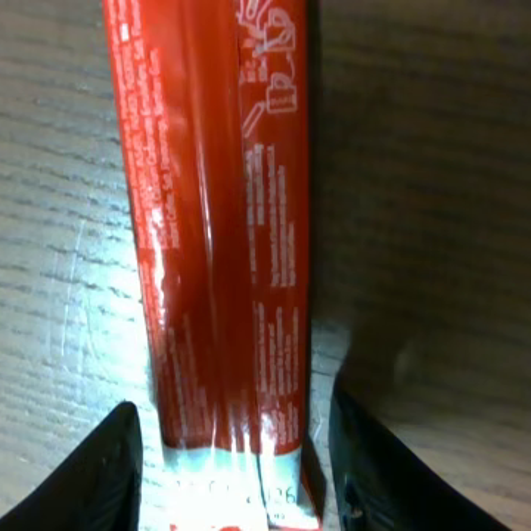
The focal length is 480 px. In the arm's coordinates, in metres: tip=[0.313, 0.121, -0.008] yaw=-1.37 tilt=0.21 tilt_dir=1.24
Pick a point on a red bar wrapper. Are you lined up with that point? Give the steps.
Red bar wrapper: at (207, 53)
Going straight down, the gripper lands at: (223, 438)
Offset right in the image ~ -0.001 m
Offset up in the image ~ 0.070 m
Image right, in the arm's axes = (cos(yaw), sin(yaw)) = (cos(-1.37), sin(-1.37)) = (0.199, -0.980)
Image up, in the arm's axes = (-sin(yaw), cos(yaw)) = (0.980, 0.199)
Move = offset right * image right + offset up * image up = -0.001 * (0.199, -0.980) + 0.070 * (0.980, 0.199) = (0.068, 0.015) m
New position = tip + move = (0.313, 0.121) + (0.068, 0.015) = (0.381, 0.136) m
Length of the move = sqrt(0.068**2 + 0.015**2) = 0.070 m
Lined up (within 0.02 m)? 0.070 >= 0.02, so no
